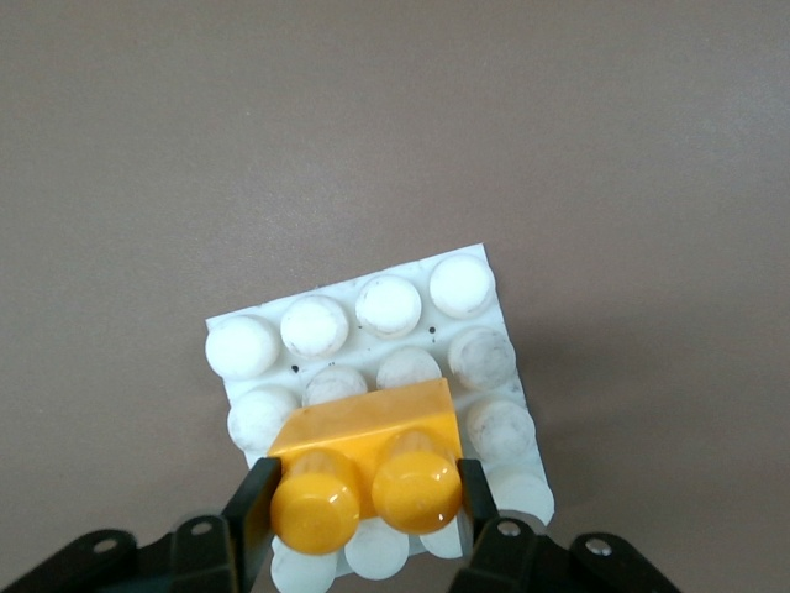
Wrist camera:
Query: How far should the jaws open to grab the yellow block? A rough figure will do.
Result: 56 mm.
